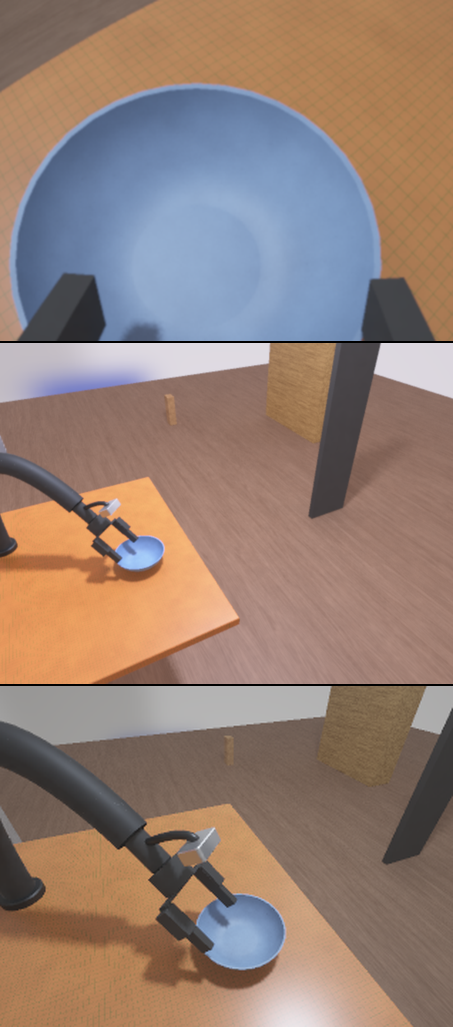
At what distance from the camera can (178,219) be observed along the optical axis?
0.707ft

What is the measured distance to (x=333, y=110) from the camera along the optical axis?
0.255 m

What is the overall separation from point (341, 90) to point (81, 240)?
7.21 inches

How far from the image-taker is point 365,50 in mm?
281

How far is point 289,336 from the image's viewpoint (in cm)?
17.8

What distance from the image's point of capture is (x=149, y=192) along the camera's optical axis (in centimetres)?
22.0

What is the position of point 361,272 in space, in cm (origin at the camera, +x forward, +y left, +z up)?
(17.0, -5.8, -4.4)

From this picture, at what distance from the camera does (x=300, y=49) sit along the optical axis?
0.279m

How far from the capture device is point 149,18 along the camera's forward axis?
0.957 feet

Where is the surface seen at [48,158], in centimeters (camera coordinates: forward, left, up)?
(18.5, 8.5, 0.6)

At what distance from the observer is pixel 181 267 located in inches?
8.01

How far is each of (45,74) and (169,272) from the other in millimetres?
166

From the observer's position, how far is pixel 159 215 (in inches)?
8.51

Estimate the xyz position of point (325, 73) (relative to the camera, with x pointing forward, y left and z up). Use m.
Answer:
(0.269, -0.066, 0.065)
